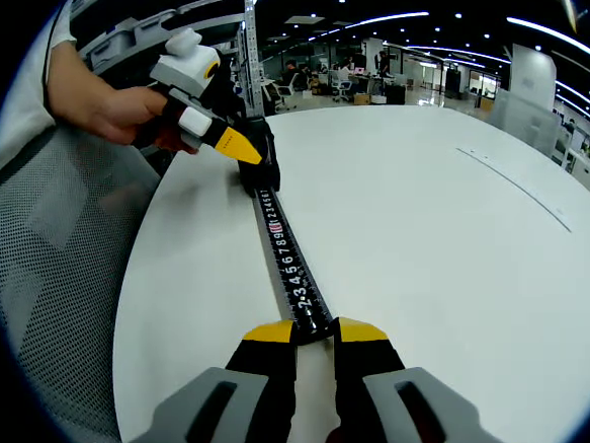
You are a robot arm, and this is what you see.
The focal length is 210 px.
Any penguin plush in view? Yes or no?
No
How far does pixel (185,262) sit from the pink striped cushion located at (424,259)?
Not in this picture
How far off is pixel (131,241) from whoever took this picture?
23.2 cm
Find any case. Give the pixel, then the depth in centimeters.
(258,167), 23.7 cm
